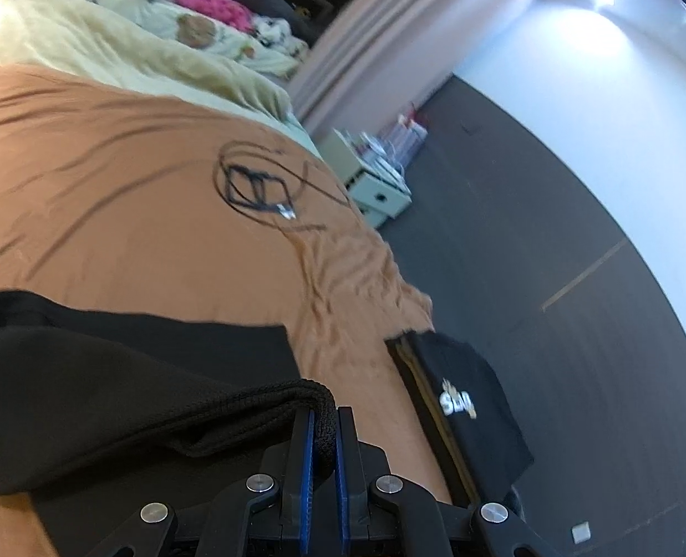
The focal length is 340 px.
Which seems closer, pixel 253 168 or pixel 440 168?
pixel 253 168

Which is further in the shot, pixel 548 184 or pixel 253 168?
pixel 548 184

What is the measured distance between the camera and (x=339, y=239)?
2.591 ft

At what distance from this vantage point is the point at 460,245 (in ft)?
5.22

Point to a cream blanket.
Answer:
(125, 54)

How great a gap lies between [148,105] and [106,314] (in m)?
0.55

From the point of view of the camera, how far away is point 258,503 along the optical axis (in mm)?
64

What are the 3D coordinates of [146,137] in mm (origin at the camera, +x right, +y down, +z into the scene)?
(-373, -293, 549)

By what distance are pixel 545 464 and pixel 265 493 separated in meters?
1.59

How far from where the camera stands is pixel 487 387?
0.66 metres

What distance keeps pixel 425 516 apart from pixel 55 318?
0.37 metres

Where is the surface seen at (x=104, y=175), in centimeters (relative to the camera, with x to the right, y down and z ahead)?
(-38.0, -18.4, 44.0)

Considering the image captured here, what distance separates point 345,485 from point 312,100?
5.535 feet

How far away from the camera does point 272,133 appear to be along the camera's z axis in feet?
3.03

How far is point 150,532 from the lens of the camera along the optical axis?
4.7cm

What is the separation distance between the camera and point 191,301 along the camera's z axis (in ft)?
1.35

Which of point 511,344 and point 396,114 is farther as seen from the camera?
point 396,114

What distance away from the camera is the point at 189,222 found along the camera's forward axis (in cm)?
51.1
